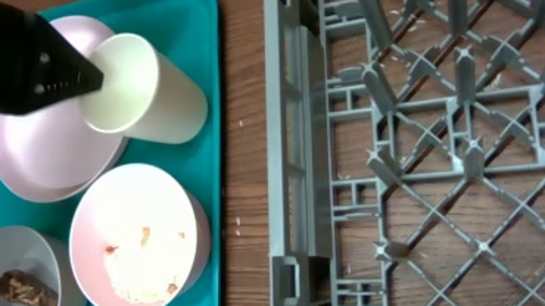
Taking depth into account, what's the distance between the point at [320, 162] and the point at [193, 53]?

Approx. 6.9 in

Find the depth of the point at [193, 53].

Approx. 17.4 in

how far away is the point at [324, 28] from the camera in this shot

Approx. 15.0 in

From the camera's point of view, how much farther is the point at [111, 199] than the point at [463, 221]?

Approx. 3.0 in

Based on this photo, what's the distance between the point at [165, 103] and the point at [495, 297]?

Approx. 10.5 in

which one closer to camera, the point at [495, 297] or the point at [165, 103]?

The point at [495, 297]

